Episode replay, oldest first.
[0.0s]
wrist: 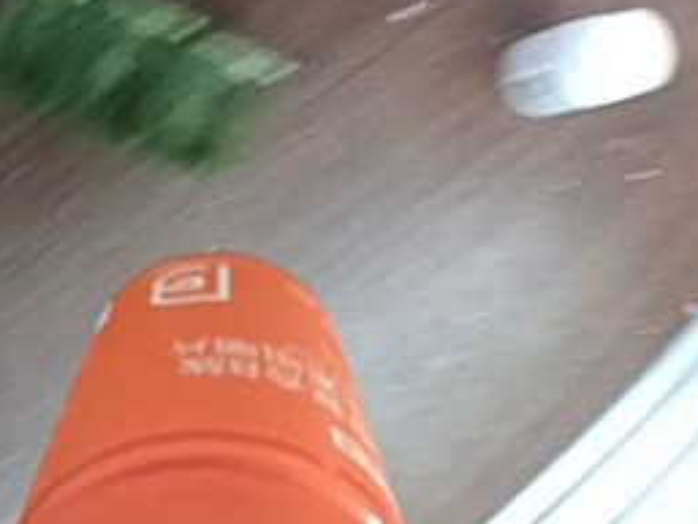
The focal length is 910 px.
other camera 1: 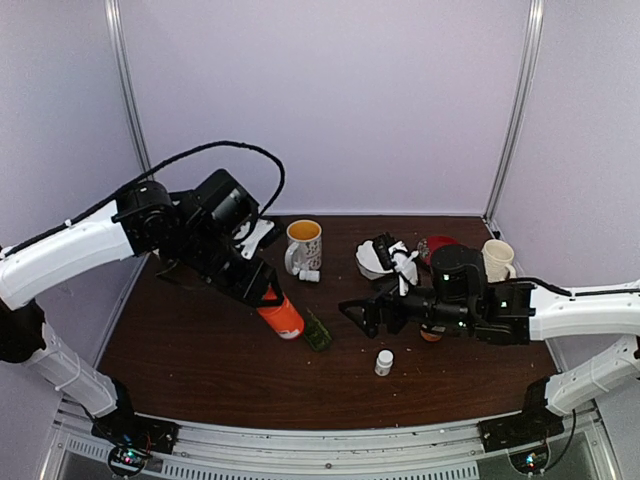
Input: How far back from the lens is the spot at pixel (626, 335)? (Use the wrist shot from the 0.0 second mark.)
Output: 38.6 centimeters.
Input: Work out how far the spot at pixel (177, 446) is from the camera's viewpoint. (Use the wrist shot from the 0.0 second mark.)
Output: 9.9 centimeters.
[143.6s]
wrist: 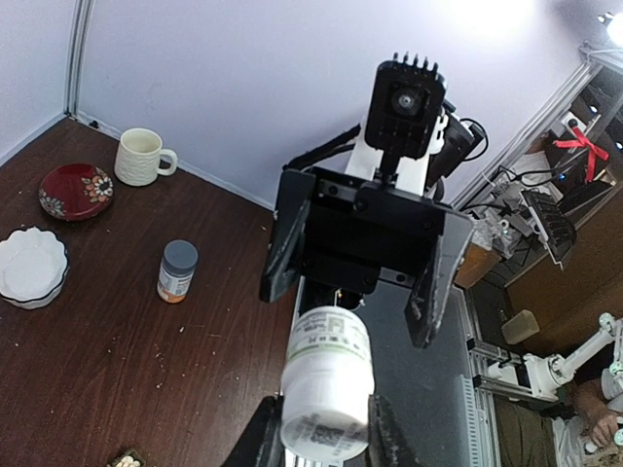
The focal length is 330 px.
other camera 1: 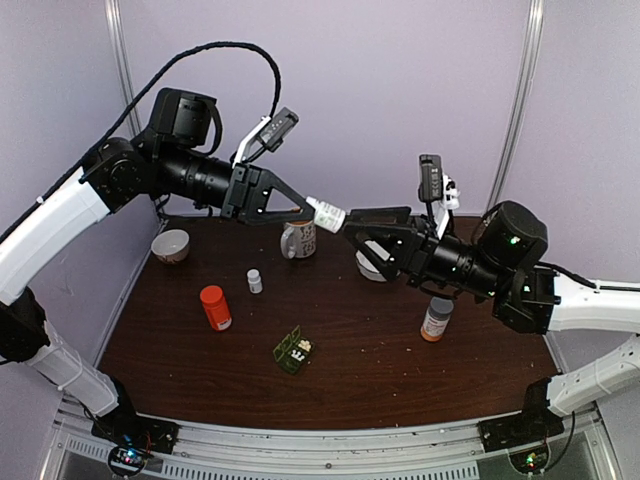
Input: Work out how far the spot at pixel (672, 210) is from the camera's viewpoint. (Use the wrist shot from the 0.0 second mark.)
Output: 39.4 centimeters.
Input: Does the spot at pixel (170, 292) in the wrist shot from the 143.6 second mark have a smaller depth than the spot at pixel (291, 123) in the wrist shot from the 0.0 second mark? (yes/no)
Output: No.
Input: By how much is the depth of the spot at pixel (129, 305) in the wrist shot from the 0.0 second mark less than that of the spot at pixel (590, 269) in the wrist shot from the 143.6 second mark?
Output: 187.1 centimeters.
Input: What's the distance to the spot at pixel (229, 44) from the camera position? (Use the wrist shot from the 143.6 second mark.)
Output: 57.0 centimeters.
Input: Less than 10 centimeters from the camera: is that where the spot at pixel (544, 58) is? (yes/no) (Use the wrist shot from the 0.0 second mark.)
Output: No.
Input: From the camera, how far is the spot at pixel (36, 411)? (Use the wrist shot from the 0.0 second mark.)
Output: 29.5 centimeters.
